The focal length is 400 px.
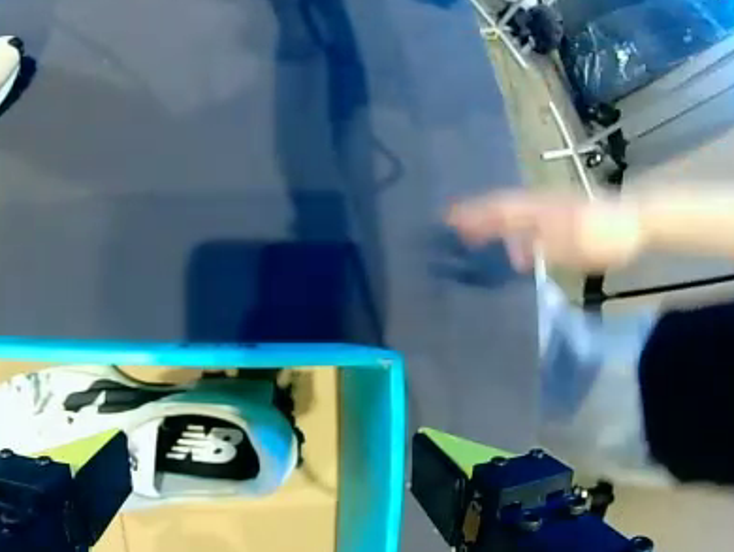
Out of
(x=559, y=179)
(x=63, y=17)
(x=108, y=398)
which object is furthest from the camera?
(x=559, y=179)

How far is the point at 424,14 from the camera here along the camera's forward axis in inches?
18.27

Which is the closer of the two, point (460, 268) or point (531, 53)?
point (460, 268)

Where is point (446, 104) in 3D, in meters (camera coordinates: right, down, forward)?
(0.104, -0.202, 0.442)

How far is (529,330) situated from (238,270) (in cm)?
32.3

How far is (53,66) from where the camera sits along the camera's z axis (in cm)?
31.4

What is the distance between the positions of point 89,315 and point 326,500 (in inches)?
11.26

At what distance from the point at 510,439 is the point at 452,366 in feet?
0.397

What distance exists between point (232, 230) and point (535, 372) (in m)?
0.363

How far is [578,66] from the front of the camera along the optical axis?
1.572 meters

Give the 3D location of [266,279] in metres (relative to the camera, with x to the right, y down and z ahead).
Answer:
(-0.091, 0.003, 0.352)

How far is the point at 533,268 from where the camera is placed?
442mm

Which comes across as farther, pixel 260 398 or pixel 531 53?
pixel 531 53

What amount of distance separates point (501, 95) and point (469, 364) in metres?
0.342

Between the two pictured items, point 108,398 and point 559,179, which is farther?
point 559,179

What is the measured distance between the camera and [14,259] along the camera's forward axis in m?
0.281

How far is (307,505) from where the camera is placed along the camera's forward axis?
330mm

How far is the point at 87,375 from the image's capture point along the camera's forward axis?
0.832 ft

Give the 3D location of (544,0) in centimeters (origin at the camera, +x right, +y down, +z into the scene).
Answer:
(102.8, -139.0, 156.4)

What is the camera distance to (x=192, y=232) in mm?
339

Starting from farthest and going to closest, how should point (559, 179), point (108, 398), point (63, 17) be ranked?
point (559, 179)
point (63, 17)
point (108, 398)

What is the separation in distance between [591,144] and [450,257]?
5.171 feet

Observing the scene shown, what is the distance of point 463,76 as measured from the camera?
0.459 meters
